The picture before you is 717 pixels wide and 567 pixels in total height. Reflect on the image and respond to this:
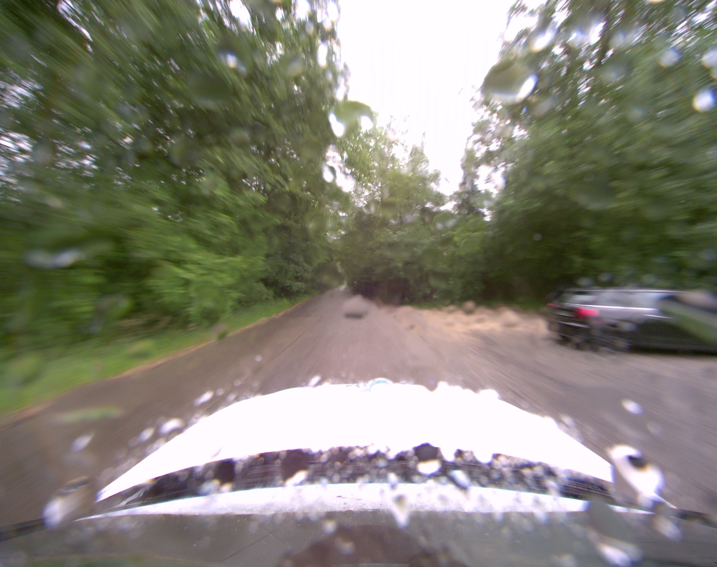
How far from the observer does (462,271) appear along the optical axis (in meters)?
16.9

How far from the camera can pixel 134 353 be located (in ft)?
17.9

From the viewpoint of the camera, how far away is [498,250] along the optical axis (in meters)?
15.6

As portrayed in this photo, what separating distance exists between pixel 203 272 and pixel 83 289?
6.96 feet

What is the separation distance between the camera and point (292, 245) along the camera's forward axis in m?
19.0

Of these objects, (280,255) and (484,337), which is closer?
(484,337)

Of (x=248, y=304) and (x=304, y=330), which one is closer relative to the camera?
(x=304, y=330)

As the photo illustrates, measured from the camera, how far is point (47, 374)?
4032 mm

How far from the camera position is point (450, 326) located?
955cm

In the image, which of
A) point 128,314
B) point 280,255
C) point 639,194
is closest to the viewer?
point 128,314

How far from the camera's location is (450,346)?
6.63 m

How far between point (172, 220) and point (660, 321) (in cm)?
1143

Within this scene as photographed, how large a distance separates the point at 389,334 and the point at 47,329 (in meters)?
7.40

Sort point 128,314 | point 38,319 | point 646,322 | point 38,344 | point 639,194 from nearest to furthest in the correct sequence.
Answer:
point 38,319, point 38,344, point 646,322, point 128,314, point 639,194

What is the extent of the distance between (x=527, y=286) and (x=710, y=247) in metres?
8.94

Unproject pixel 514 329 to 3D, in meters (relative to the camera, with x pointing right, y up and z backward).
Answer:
(4.90, -1.54, -8.73)

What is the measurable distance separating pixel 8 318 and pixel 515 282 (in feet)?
71.7

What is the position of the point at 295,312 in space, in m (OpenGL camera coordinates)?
(-3.52, -1.60, -13.94)

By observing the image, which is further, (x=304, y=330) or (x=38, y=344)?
(x=304, y=330)

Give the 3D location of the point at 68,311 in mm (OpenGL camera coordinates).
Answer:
(-6124, -606, -5568)

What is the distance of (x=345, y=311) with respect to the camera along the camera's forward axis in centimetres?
1395

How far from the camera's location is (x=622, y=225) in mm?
11574

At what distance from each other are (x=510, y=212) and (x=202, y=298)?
503 inches
